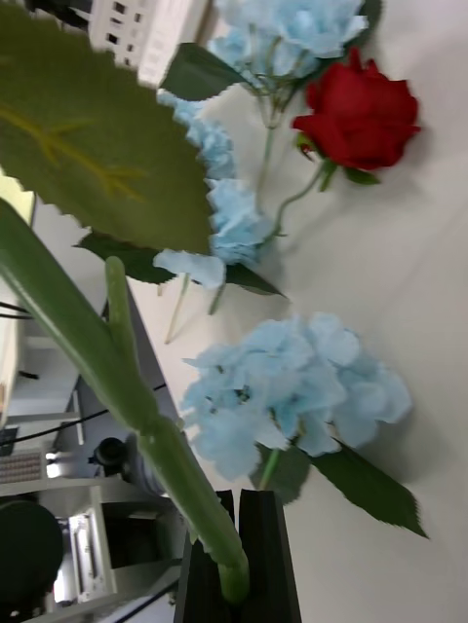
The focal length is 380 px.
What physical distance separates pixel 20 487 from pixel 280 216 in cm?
46.1

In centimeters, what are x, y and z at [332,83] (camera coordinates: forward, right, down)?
(25.6, 7.0, -15.5)

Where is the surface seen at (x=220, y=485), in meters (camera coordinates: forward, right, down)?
(0.441, -0.009, 0.200)

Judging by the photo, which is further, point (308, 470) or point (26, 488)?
point (26, 488)

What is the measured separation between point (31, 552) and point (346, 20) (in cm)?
59.9

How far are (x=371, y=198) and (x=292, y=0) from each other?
0.173m

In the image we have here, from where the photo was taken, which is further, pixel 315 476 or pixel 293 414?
pixel 315 476

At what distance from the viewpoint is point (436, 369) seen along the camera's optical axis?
0.250 meters

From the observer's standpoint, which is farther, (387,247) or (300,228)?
(300,228)

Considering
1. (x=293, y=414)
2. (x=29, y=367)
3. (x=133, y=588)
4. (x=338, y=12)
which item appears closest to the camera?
(x=293, y=414)

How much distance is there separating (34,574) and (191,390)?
1.028 ft

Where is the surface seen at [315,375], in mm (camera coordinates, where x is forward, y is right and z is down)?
(245, 55, 40)

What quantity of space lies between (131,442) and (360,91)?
283.4cm

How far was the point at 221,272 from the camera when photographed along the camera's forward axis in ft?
1.159

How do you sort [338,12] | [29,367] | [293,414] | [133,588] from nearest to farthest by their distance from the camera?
[293,414] → [338,12] → [133,588] → [29,367]

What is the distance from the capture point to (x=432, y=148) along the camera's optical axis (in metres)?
0.263

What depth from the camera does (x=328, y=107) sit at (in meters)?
0.259

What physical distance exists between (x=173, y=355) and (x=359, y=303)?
0.333 meters

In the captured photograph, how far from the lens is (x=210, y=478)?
46.0cm

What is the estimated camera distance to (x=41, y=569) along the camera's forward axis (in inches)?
16.21

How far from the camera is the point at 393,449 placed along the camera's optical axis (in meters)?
0.270

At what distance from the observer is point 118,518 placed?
0.594m

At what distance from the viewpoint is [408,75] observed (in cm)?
28.4
